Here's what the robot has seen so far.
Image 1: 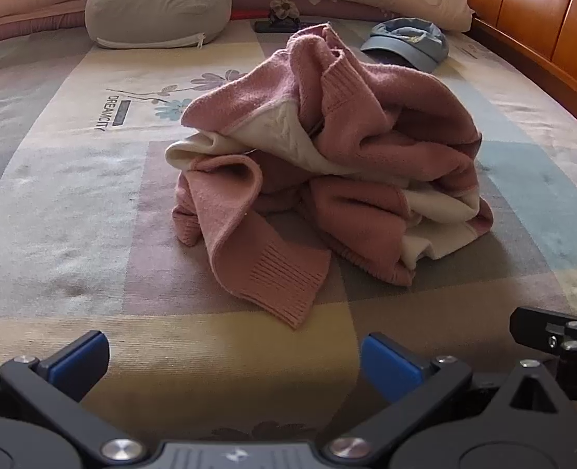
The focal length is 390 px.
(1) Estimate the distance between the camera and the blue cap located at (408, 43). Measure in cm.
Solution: The picture puts the blue cap located at (408, 43) at a depth of 71.1 cm.
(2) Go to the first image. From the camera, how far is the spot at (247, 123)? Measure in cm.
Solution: The scene depth at the spot at (247, 123) is 28.5 cm.
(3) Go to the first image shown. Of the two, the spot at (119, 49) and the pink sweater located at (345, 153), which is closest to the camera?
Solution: Measured from the camera, the closer of the spot at (119, 49) and the pink sweater located at (345, 153) is the pink sweater located at (345, 153).
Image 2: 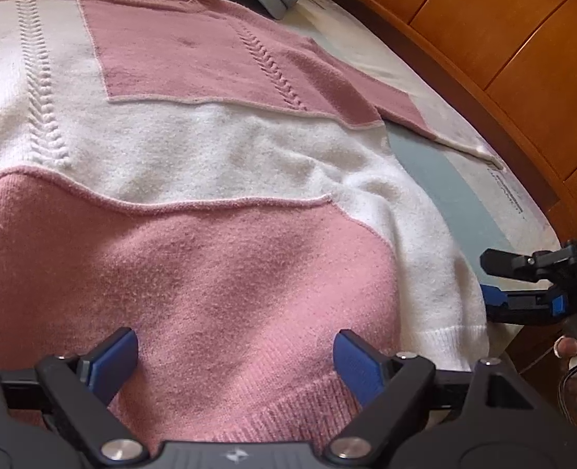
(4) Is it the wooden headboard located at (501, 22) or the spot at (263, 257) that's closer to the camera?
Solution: Comparing how far the wooden headboard located at (501, 22) and the spot at (263, 257) are from the camera, the nearer is the spot at (263, 257).
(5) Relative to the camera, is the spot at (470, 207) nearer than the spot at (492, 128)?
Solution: yes
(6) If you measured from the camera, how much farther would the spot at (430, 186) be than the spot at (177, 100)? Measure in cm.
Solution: From the camera, the spot at (430, 186) is more distant than the spot at (177, 100) by 14.8 cm.
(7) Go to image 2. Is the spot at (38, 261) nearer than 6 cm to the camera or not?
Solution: no
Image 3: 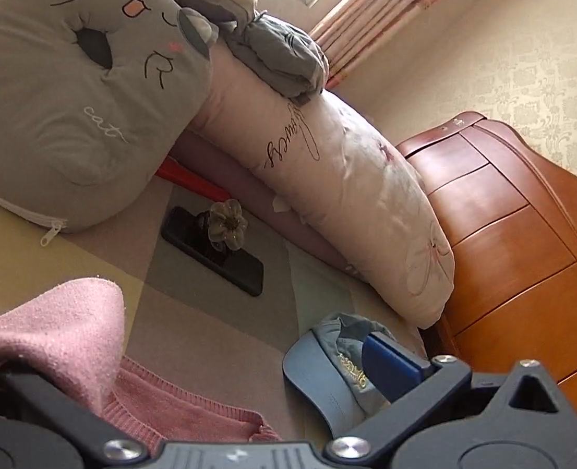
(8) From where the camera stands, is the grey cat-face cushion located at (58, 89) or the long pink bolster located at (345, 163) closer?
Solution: For the grey cat-face cushion located at (58, 89) versus the long pink bolster located at (345, 163), closer to the camera is the grey cat-face cushion.
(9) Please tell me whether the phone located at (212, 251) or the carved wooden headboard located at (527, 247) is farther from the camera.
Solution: In this photo, of the phone located at (212, 251) and the carved wooden headboard located at (527, 247), the more distant one is the carved wooden headboard.
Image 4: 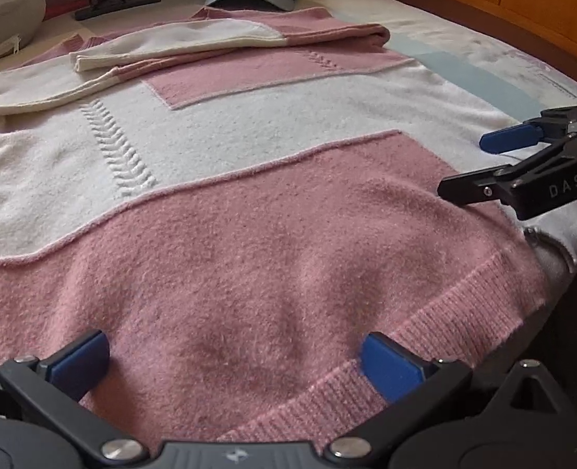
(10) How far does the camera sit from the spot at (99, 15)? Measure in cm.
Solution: The camera is separated from the spot at (99, 15) by 55.1 cm.
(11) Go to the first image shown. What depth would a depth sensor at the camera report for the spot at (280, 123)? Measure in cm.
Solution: Seen from the camera, the spot at (280, 123) lies at a depth of 27.1 cm.
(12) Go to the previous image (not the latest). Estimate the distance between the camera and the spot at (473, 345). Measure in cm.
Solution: The estimated depth of the spot at (473, 345) from the camera is 85.7 cm.
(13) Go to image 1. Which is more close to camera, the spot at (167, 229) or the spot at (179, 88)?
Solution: Comparing the spot at (167, 229) and the spot at (179, 88), the smaller distance from the camera belongs to the spot at (167, 229).
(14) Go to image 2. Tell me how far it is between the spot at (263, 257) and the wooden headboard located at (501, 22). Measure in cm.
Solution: A string stretched from the spot at (263, 257) to the wooden headboard located at (501, 22) would measure 84.5 cm.
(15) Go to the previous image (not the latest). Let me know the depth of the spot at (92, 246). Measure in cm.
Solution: Along the camera's viewing axis, the spot at (92, 246) is 38.0 cm out.
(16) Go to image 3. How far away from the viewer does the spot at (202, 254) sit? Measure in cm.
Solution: Seen from the camera, the spot at (202, 254) lies at a depth of 49.8 cm.
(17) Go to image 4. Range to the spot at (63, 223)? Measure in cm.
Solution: The spot at (63, 223) has a depth from the camera of 18.4 cm.
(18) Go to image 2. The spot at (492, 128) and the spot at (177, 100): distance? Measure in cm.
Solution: The distance of the spot at (492, 128) from the spot at (177, 100) is about 70.6 cm.
